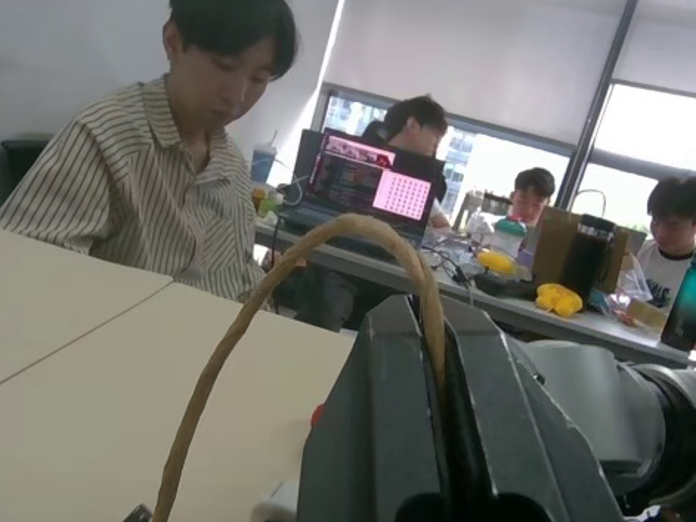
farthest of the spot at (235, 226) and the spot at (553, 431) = The spot at (235, 226)
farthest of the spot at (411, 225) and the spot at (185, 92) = The spot at (411, 225)
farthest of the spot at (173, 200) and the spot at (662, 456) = The spot at (173, 200)
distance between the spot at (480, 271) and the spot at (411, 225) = 23.7 centimeters
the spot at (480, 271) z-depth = 133.9 centimeters
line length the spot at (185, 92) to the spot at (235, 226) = 26.2 centimeters
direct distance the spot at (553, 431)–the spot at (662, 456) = 24.8 centimeters
